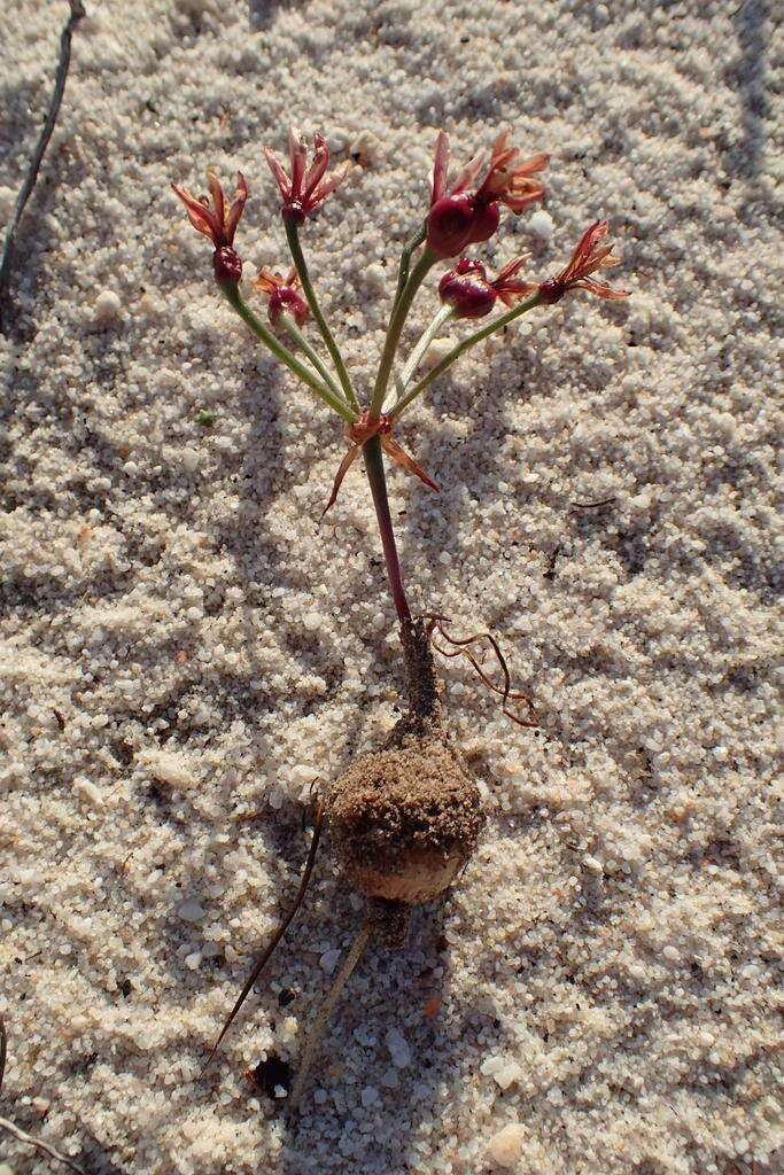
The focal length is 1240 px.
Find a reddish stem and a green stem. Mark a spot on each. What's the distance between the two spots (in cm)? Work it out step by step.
Reddish stem: at (385, 524), depth ≈ 15.6 cm
Green stem: at (316, 308), depth ≈ 15.2 cm
Difference in the image plane ≈ 2.8 cm
Depth difference = 15.6 - 15.2 = 0.4 cm
Total distance = sqrt(difference in the image plane^2 + depth difference^2) = sqrt(2.8^2 + 0.4^2) = 2.8 cm
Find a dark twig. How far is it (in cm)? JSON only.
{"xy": [274, 936], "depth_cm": 15.2}
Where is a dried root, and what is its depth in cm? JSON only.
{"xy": [478, 668], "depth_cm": 16.0}
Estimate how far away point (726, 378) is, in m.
0.177
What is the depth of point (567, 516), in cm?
17.0
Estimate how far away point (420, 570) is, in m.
0.166
